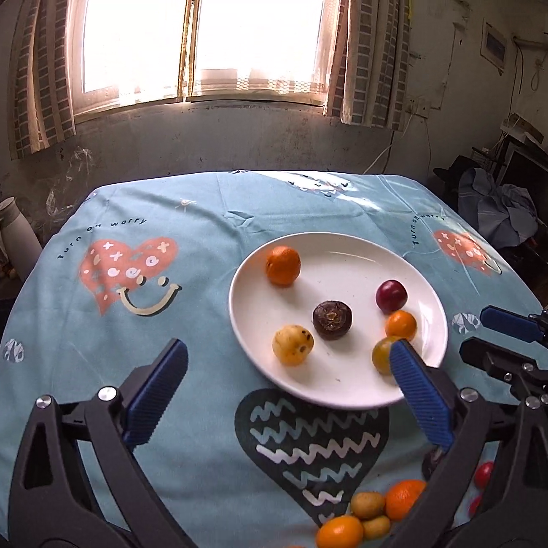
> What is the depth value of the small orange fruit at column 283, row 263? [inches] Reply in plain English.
The small orange fruit at column 283, row 263 lies at roughly 12.1 inches from the camera.
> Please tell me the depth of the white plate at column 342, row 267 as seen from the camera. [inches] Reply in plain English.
Relative to the camera, the white plate at column 342, row 267 sits at a depth of 14.0 inches.
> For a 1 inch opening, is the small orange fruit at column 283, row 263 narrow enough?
no
